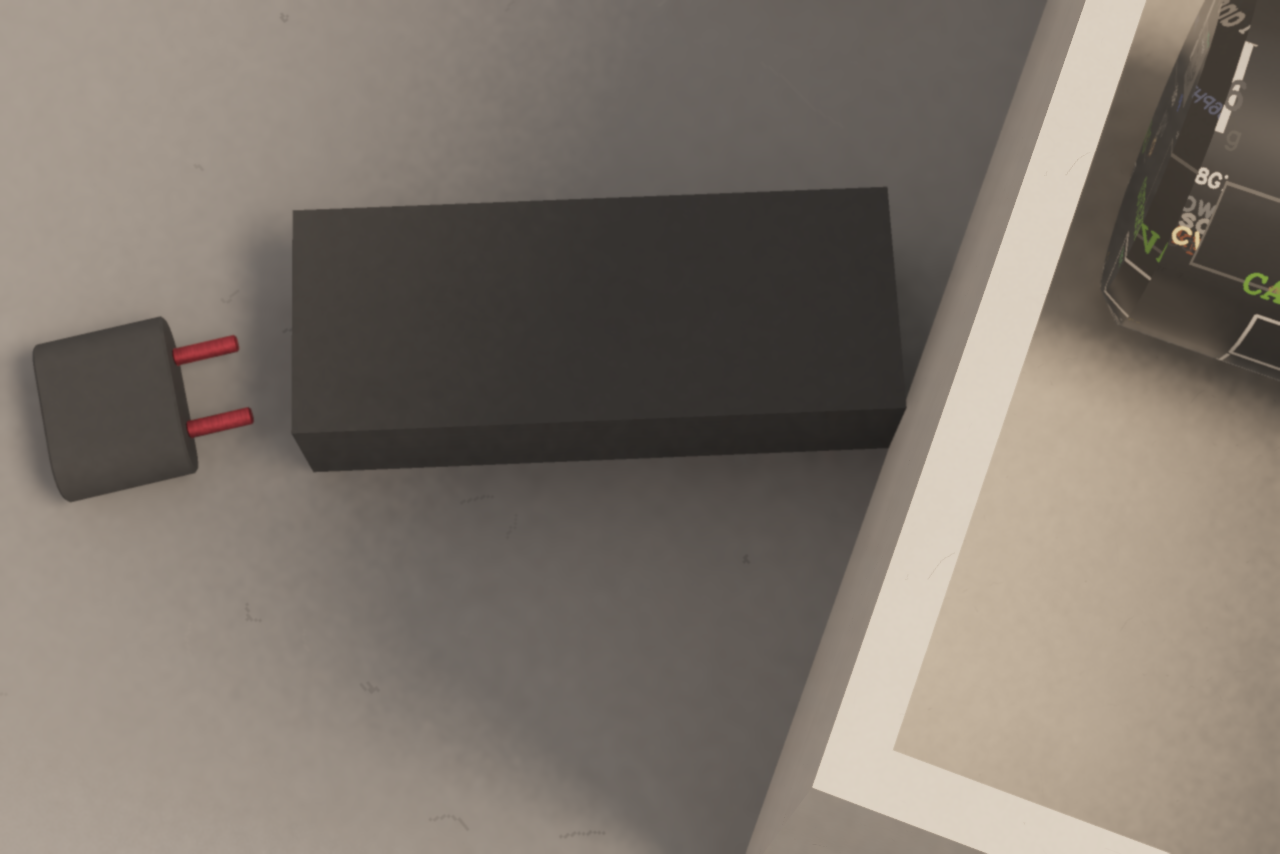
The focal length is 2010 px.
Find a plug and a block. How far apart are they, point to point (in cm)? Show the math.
Plug: at (123, 407), depth ≈ 47.7 cm
Block: at (595, 329), depth ≈ 46.7 cm
Difference in the image plane ≈ 11.4 cm
Depth difference = 47.7 − 46.7 = 1.0 cm
Straight-line distance = √(difference in the image plane² + depth difference²) = √(11.4² + 1.0²) = 11.4 cm
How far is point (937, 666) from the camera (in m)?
0.476
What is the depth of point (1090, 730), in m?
0.471
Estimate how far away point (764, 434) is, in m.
0.478
